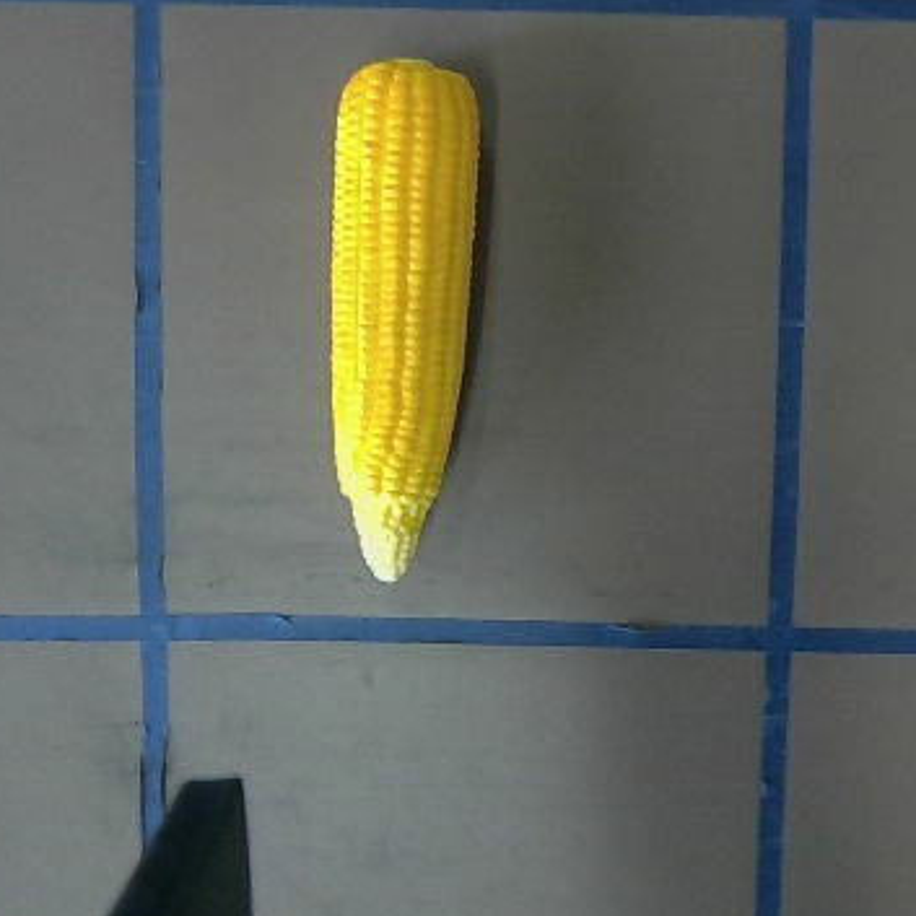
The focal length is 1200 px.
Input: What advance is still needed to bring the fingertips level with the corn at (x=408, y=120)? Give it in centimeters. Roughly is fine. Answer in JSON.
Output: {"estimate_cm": 25}
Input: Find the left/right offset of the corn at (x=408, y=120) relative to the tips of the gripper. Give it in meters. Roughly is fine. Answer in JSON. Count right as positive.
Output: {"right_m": -0.05}
